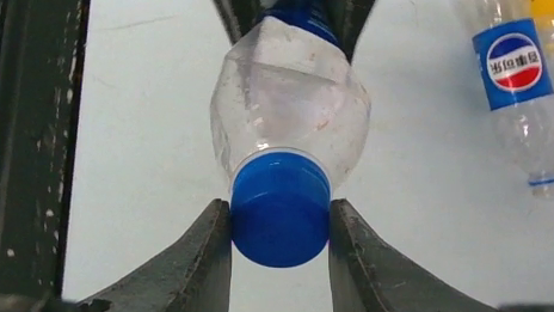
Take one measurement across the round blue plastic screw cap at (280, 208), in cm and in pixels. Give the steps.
Real size ~ 3.4 cm
Opposite edges: (280, 151), (280, 267)
Apparent size = 267 - 151 = 116 px
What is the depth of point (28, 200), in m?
0.39
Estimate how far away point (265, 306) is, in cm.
42.0
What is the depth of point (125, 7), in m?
0.44
